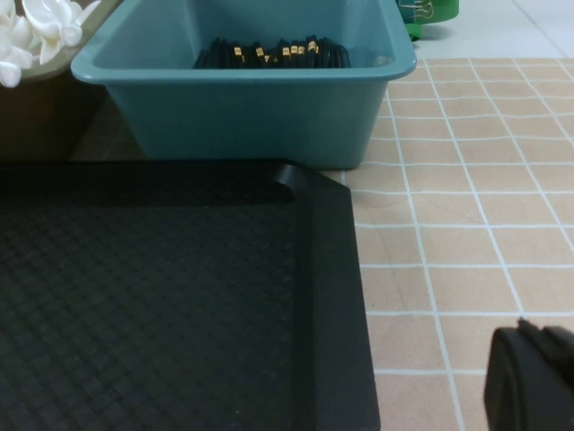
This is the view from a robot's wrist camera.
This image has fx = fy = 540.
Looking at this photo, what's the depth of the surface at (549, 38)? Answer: About 64.1 cm from the camera.
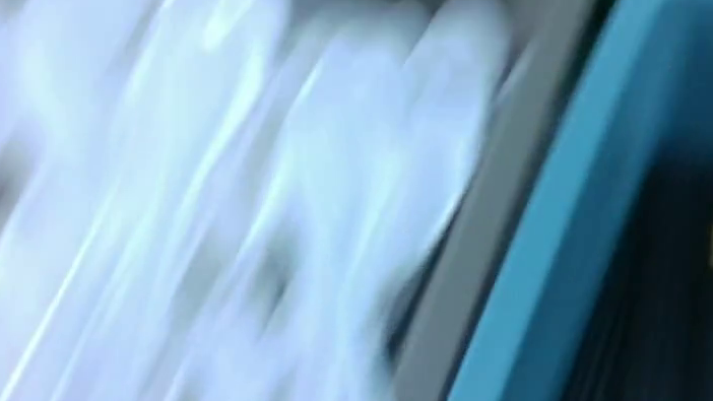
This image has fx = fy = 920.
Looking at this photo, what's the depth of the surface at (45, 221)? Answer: About 31.6 cm from the camera.
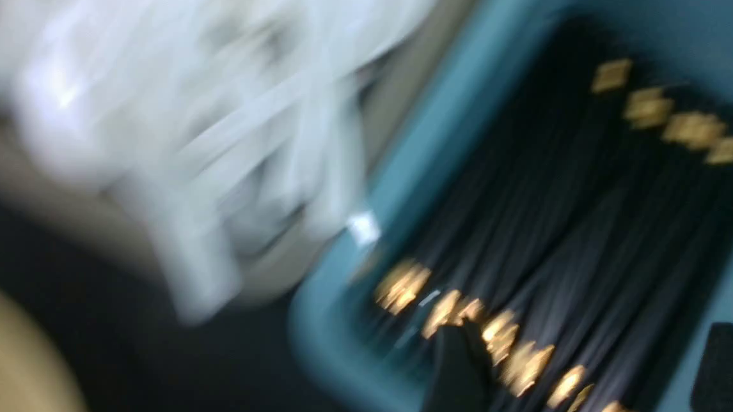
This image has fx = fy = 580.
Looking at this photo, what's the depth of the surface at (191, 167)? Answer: About 24.5 cm from the camera.
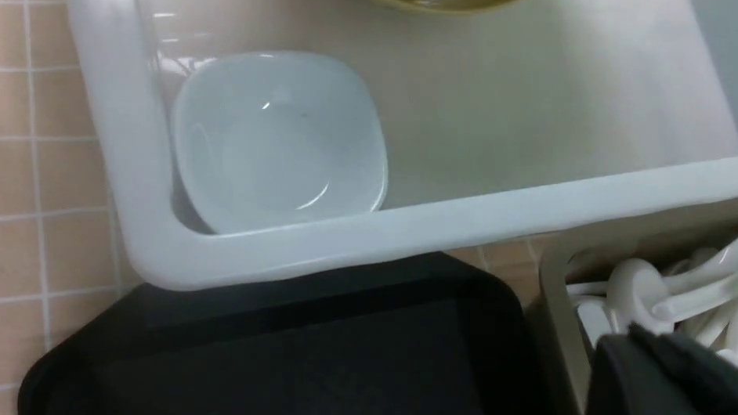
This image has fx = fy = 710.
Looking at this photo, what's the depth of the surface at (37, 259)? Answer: About 41.2 cm from the camera.
